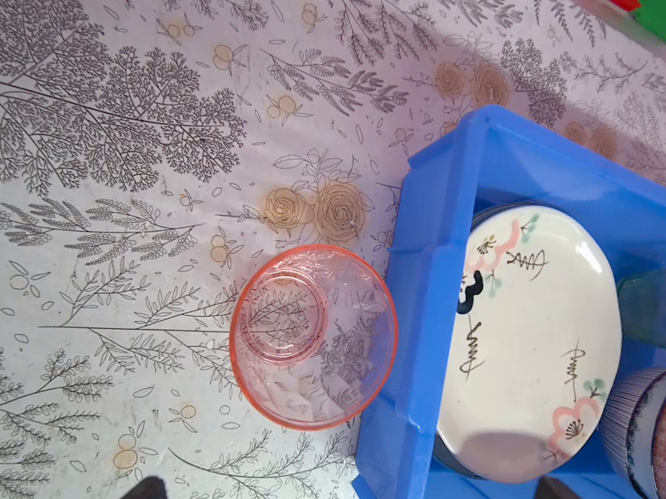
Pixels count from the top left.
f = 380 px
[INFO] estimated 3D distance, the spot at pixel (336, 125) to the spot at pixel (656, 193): 22.9 centimeters
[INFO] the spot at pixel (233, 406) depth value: 25.4 centimeters
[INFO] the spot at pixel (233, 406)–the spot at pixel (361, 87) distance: 23.3 centimeters
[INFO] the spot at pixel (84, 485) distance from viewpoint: 22.6 centimeters
